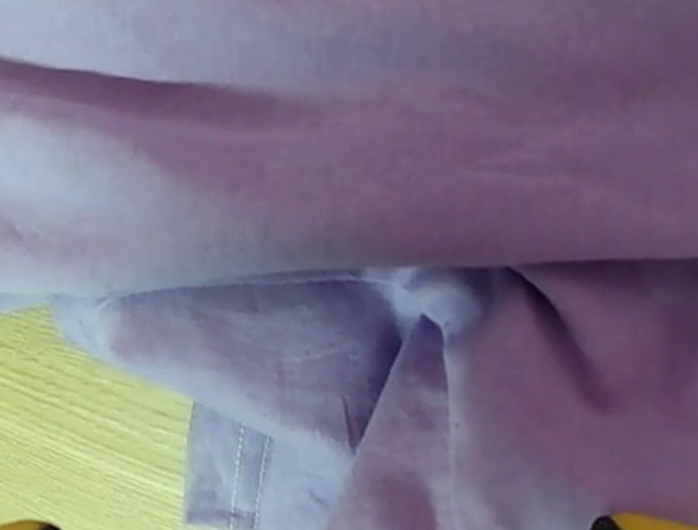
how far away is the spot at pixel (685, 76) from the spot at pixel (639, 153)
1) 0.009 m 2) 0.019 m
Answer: 2
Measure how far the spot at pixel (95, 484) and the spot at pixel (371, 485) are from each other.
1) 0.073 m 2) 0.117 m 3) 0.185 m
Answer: 2
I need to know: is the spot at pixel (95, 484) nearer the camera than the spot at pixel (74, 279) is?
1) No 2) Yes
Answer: 1
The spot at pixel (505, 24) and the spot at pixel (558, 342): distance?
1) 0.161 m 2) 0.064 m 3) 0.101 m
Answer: 2
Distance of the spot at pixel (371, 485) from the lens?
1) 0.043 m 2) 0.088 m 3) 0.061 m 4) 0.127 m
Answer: 4
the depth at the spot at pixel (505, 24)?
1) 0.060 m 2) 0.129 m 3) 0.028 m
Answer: 2
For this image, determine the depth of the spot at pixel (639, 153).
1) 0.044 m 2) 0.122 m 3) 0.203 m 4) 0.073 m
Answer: 2
